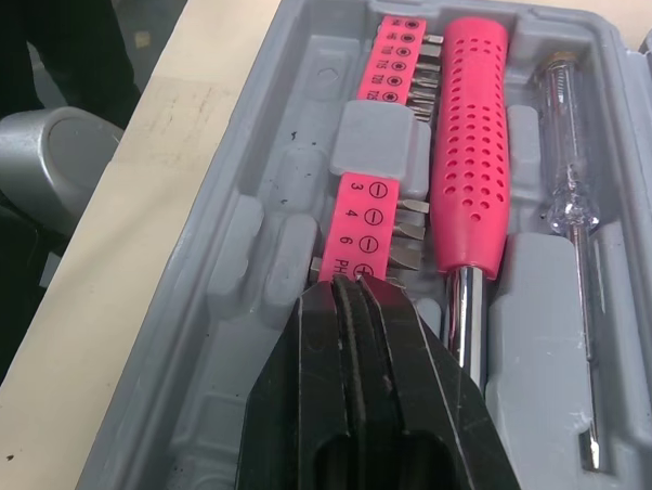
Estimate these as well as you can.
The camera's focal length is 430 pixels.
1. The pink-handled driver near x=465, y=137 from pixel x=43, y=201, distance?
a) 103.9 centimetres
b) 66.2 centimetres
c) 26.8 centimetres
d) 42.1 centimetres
c
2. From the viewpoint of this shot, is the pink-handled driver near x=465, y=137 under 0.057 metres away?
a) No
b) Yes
a
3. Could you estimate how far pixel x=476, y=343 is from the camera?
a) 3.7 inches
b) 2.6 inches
a
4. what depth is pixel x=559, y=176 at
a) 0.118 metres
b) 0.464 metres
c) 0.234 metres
a
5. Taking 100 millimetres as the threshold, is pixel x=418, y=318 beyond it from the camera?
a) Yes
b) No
b
